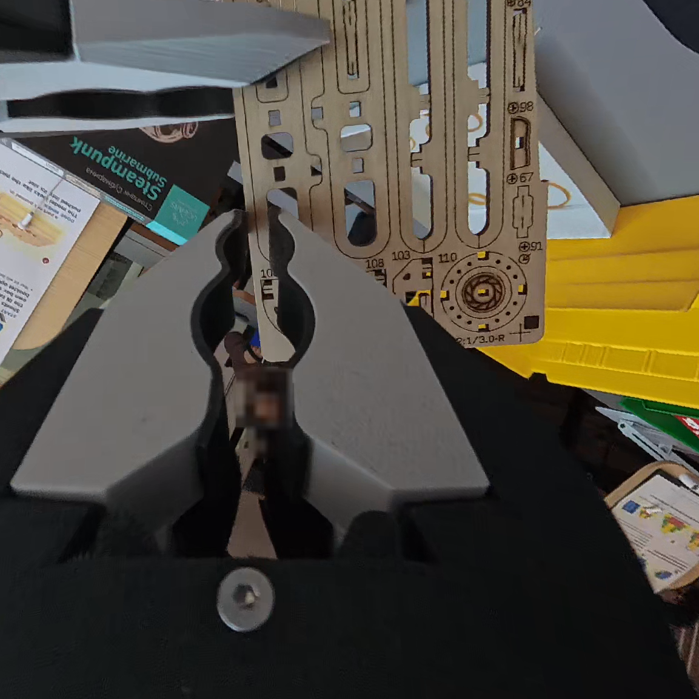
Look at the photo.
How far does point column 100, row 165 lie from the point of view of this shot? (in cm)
36.7 centimetres, roughly.
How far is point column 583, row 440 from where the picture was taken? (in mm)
Depth: 3317 millimetres.
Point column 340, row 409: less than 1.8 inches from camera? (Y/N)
N
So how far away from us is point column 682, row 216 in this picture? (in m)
Approximately 0.397 metres.
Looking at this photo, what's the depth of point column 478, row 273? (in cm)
Close to 15.9 centimetres.
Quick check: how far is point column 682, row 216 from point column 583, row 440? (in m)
roughly 3.162 metres
